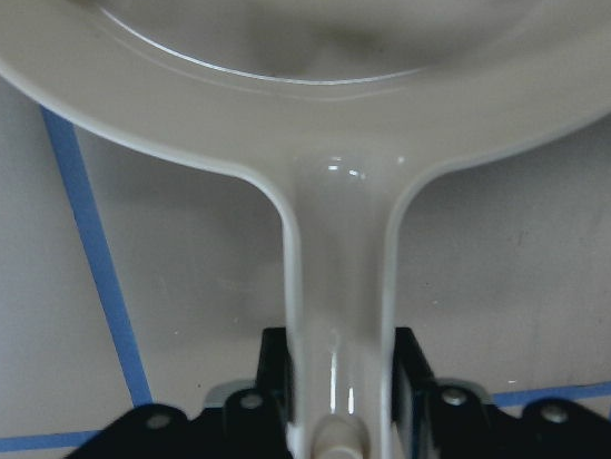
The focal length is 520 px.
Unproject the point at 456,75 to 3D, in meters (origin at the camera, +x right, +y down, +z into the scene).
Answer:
(0.052, -0.053, 0.179)

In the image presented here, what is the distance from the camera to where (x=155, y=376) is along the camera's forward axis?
24.2cm

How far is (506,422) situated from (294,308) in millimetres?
69

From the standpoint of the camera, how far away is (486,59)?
0.583 ft

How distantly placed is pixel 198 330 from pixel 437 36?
15.4 cm

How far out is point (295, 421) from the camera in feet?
0.503

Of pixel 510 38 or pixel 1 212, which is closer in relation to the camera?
pixel 510 38

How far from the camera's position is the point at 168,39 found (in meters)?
0.172

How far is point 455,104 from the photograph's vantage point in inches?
6.74

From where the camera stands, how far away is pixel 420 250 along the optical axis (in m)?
0.218

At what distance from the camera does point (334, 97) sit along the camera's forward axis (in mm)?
182

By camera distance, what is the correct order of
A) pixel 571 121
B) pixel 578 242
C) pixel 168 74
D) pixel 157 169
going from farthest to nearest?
pixel 578 242 > pixel 157 169 > pixel 168 74 > pixel 571 121

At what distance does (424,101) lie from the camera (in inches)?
6.98

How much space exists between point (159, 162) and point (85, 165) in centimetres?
2.8

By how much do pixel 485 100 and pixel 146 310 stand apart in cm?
15.9

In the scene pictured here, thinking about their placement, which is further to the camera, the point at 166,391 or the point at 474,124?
the point at 166,391

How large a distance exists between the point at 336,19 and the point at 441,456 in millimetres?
137

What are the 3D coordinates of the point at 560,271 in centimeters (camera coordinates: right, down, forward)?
(11.0, 1.8, 22.6)

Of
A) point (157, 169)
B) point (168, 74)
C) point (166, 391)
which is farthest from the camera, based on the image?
point (166, 391)

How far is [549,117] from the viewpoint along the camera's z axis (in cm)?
14.3

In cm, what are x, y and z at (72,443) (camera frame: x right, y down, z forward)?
(-11.6, 10.7, 25.9)

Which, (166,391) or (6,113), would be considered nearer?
(6,113)

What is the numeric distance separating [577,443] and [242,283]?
0.488ft
